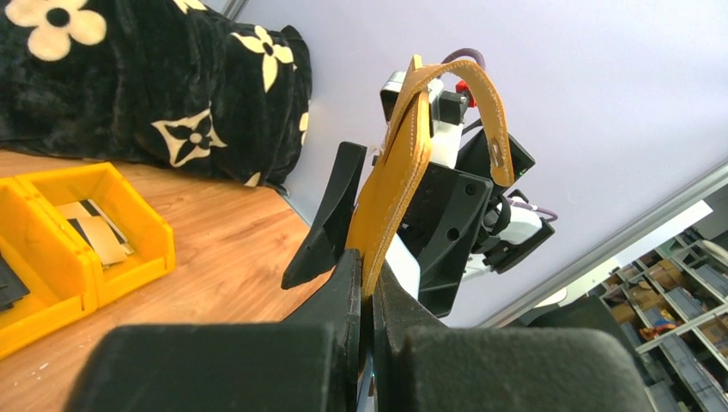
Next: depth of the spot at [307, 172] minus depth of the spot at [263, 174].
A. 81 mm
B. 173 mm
B
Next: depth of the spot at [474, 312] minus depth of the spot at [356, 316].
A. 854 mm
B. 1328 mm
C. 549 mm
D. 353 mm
A
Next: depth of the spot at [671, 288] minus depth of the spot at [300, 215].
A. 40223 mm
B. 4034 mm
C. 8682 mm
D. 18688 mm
B
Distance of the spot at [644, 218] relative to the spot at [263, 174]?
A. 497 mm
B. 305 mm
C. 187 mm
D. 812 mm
D
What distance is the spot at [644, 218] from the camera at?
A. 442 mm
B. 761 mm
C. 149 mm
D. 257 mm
B
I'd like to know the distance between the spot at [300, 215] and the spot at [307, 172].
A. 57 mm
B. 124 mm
B
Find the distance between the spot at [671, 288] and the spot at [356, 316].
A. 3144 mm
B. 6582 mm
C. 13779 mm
B
